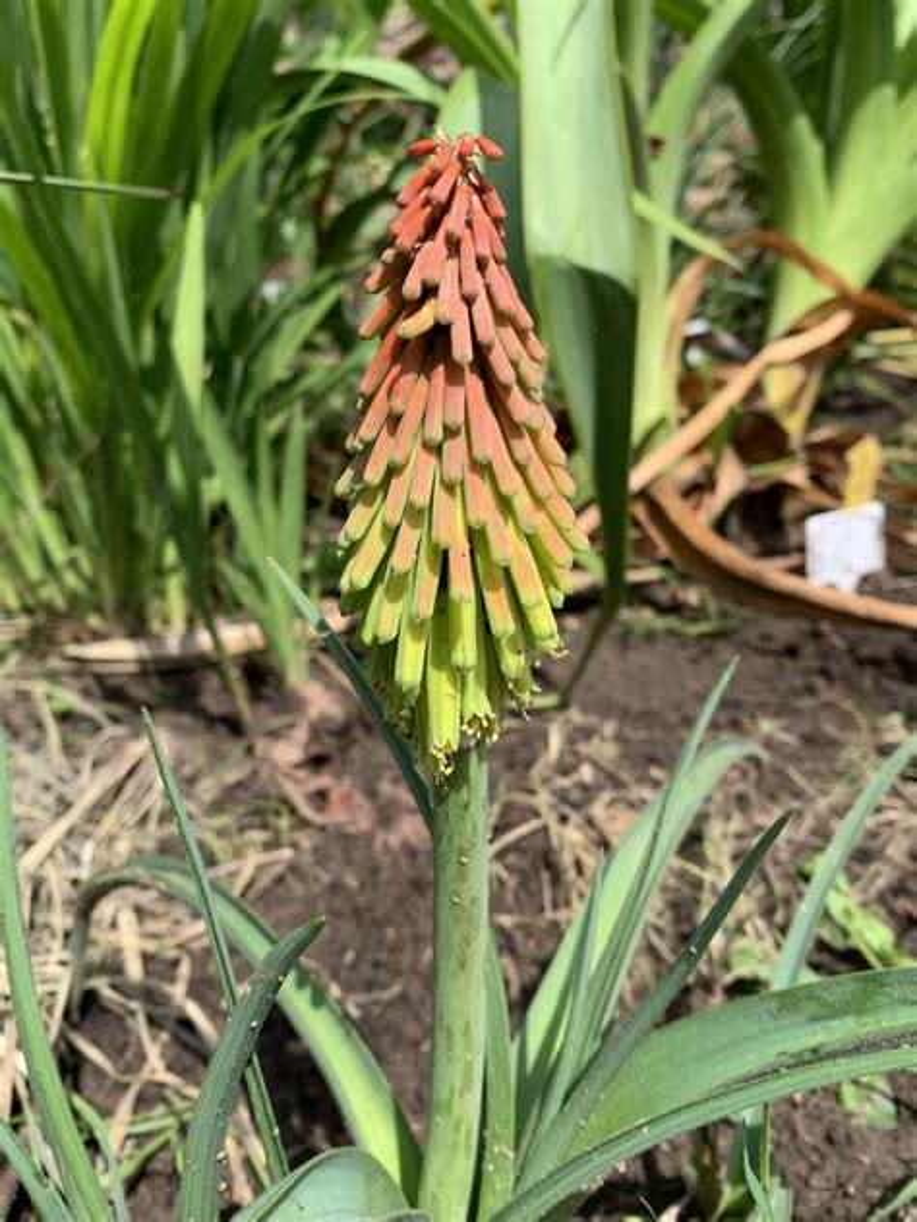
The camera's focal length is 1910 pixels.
If I'm looking through this camera, how far away is the green flower stem seen at (459,985)?
Answer: Somewhere near 45.1 cm.
